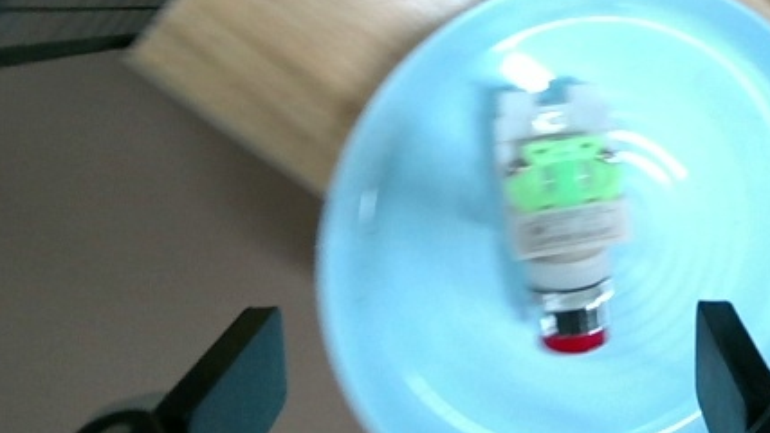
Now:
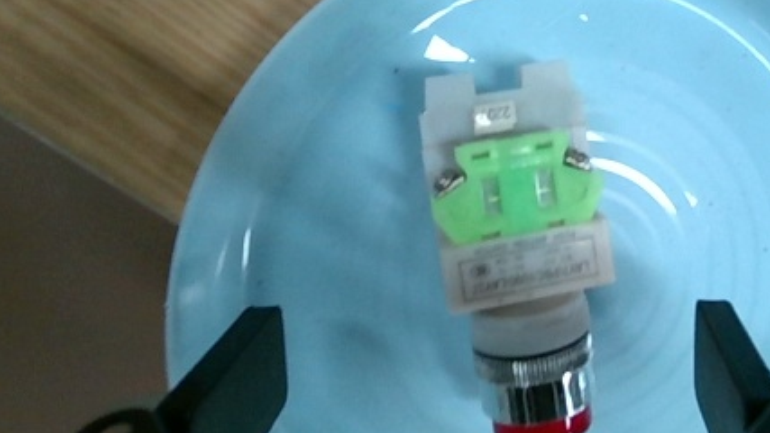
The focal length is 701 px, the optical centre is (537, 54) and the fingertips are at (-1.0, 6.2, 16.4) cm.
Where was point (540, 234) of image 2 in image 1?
[580, 207]
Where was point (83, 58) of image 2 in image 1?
[251, 69]
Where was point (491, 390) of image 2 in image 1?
[539, 312]
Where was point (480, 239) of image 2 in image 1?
[538, 209]
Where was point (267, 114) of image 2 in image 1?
[386, 118]
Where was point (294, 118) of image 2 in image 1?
[404, 119]
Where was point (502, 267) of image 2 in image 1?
[552, 229]
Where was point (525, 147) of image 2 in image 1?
[571, 146]
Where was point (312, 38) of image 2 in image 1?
[419, 66]
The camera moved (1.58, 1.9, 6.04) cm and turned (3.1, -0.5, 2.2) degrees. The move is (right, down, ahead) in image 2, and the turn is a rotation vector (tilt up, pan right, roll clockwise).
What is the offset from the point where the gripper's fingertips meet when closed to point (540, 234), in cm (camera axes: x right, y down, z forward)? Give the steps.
Match in image 1: (580, 207)
Lens distortion: small
Corrected for the turn = (580, 207) rotated by (-3.1, 0.5, -2.2) degrees = (593, 245)
Shift in x = 593 - 540 = 53 px
Pixels from centre = 593 - 537 = 56 px
Depth = (focal length * move right - pixels from centre * move ahead) / shift = (701 * 1.58 - 56 * 6.04) / 53 = (1107.58 - 338.24) / 53 = 769.34 / 53 = 14.5 cm
Right of the camera = (x - centre x) * depth / focal length = (540 - 537) * 14.5 / 701 = 0.1 cm
Down from the camera = (y - centre y) * depth / focal length = (234 - 54) * 14.5 / 701 = 3.7 cm
From the fingertips = (right, down, depth) - fingertips = (0.1, 3.7, 14.5) - (-1.0, 6.2, 16.4) = (1.1, -2.5, -1.9) cm
Would the fingertips close on that exact spot? no
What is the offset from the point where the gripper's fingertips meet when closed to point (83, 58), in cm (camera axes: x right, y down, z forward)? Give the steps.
Match in image 1: (251, 69)
Lens distortion: small
Corrected for the turn = (251, 69) rotated by (-3.1, 0.5, -2.2) degrees = (259, 118)
Shift in x = 259 - 83 = 176 px
Pixels from centre = 259 - 537 = -278 px
Depth = (focal length * move right - pixels from centre * move ahead) / shift = (701 * 1.58 - (-278) * 6.04) / 176 = (1107.58 - (-1679.12)) / 176 = 2786.7 / 176 = 15.8 cm
Right of the camera = (x - centre x) * depth / focal length = (83 - 537) * 15.8 / 701 = -10.2 cm
Down from the camera = (y - centre y) * depth / focal length = (58 - 54) * 15.8 / 701 = 0.1 cm
From the fingertips = (right, down, depth) - fingertips = (-10.2, 0.1, 15.8) - (-1.0, 6.2, 16.4) = (-9.2, -6.1, -0.6) cm
Would the fingertips close on that exact spot? no
